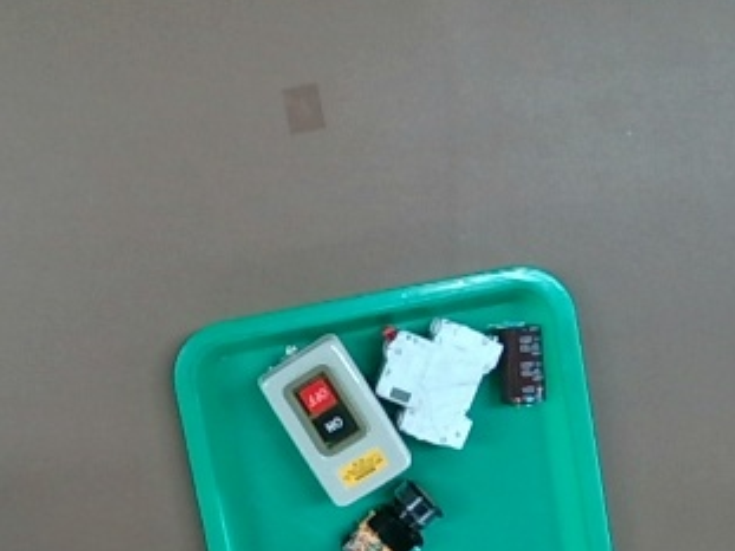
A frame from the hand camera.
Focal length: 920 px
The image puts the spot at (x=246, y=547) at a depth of 60.3 centimeters.
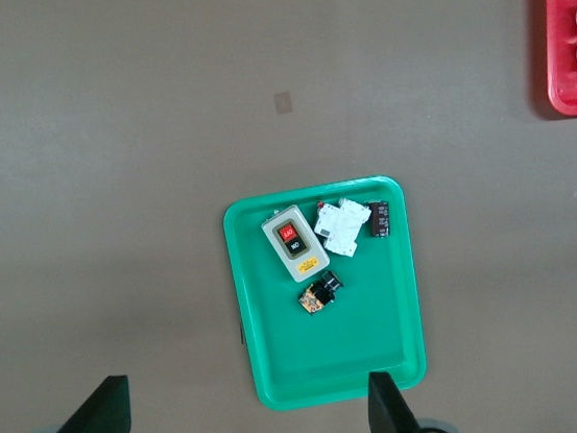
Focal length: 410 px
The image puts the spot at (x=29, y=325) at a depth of 61.1 centimeters.
